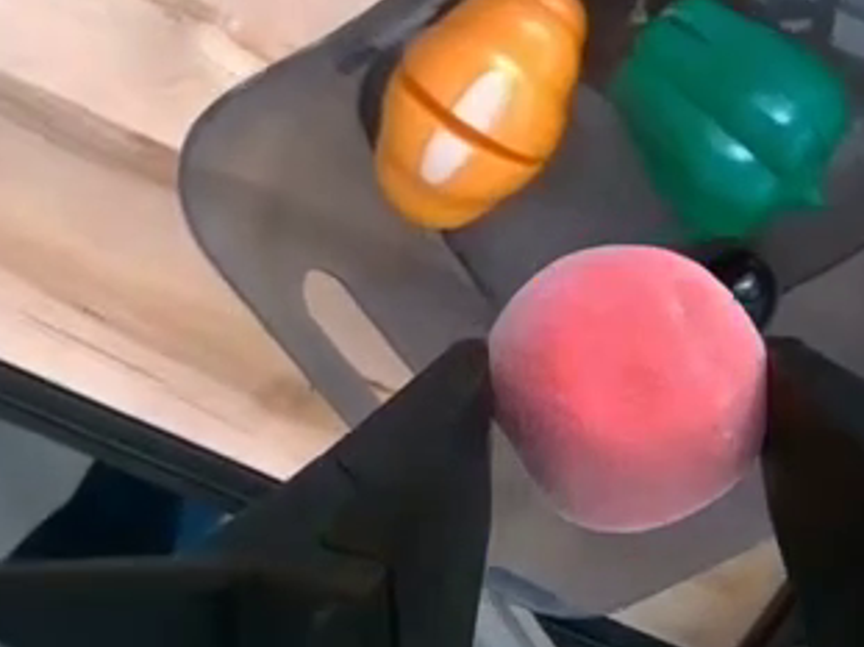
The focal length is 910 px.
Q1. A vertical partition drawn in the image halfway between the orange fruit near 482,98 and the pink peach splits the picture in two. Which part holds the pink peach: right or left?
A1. right

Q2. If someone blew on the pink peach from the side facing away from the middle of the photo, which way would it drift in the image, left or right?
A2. left

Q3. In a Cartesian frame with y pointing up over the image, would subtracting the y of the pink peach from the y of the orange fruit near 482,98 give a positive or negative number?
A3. positive

